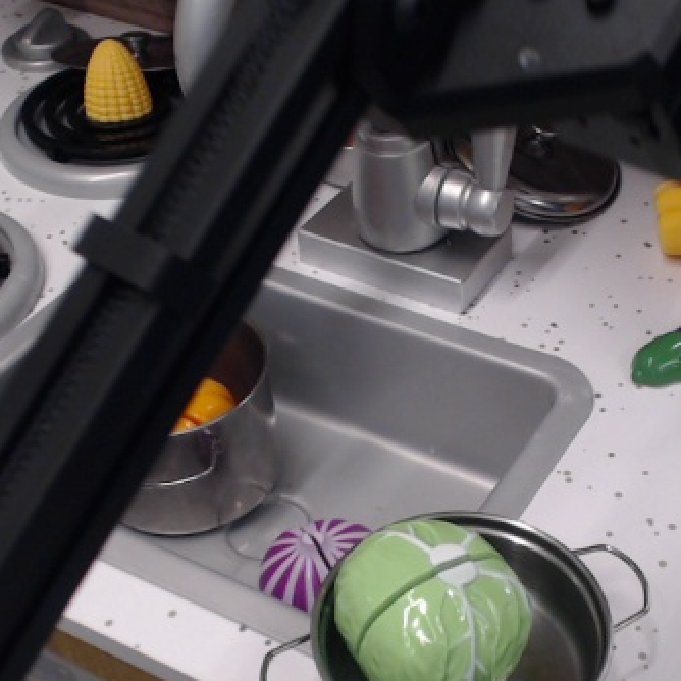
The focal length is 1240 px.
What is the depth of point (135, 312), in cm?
19.9
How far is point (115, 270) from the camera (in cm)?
20.4
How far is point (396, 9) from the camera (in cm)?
20.6
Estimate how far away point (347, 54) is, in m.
0.206
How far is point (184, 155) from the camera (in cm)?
20.4
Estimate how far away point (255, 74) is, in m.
0.203
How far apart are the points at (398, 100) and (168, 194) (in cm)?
4.4
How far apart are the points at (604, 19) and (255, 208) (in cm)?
6.5
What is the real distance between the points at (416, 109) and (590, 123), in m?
0.043
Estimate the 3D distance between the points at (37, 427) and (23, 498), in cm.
1.2
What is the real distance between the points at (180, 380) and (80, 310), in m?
0.020
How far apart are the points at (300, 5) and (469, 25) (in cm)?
3.0
